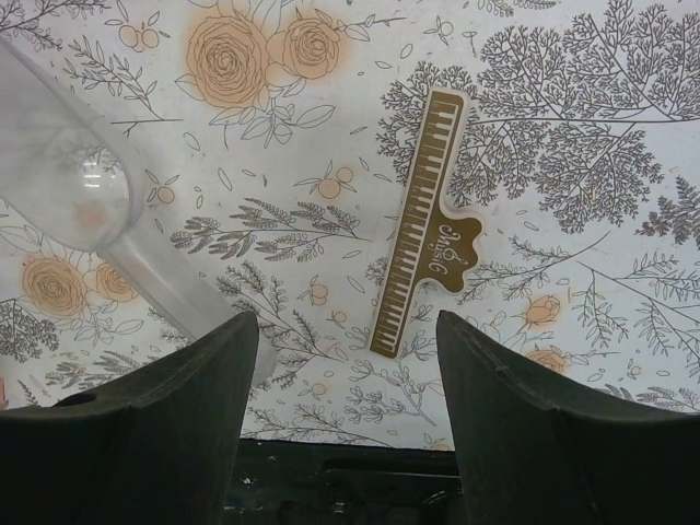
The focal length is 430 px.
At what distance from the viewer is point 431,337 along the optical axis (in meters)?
0.257

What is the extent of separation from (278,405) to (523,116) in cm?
22.3

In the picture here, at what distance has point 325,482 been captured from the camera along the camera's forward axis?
304 millimetres

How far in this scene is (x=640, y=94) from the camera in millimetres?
201

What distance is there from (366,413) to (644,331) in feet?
0.572

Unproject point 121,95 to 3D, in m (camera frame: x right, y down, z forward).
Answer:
(-0.115, -0.086, 0.214)

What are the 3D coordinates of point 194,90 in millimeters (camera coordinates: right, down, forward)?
(-77, -88, 211)

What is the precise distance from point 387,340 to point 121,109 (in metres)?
0.187

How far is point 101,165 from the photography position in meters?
0.228

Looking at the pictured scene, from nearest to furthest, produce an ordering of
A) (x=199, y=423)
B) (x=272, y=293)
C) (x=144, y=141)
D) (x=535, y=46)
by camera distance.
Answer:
(x=199, y=423), (x=535, y=46), (x=144, y=141), (x=272, y=293)

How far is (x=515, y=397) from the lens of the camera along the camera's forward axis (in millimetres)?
80

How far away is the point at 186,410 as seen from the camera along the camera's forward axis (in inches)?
3.44

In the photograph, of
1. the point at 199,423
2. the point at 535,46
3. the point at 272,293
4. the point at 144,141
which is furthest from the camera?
the point at 272,293

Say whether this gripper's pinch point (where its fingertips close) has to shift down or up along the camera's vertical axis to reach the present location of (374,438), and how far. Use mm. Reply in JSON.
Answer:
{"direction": "down", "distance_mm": 96}

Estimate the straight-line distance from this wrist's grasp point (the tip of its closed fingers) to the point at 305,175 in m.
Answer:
0.103

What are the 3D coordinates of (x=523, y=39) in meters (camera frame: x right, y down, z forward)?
(0.079, -0.104, 0.195)

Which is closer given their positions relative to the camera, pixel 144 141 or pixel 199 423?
pixel 199 423

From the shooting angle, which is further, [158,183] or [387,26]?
[158,183]

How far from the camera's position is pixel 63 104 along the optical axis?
0.217 meters

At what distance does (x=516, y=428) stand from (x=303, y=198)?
0.568ft

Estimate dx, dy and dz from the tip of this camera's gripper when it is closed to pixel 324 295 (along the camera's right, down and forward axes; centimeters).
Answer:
(-1.4, -0.3, 10.1)

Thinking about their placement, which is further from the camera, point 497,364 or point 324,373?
point 324,373

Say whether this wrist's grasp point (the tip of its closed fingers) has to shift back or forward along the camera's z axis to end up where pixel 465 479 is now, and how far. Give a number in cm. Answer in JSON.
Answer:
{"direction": "back", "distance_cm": 3.5}

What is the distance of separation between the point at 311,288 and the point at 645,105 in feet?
0.630

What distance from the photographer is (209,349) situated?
0.350 ft

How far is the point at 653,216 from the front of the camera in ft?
0.729

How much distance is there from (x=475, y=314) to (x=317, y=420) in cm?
12.6
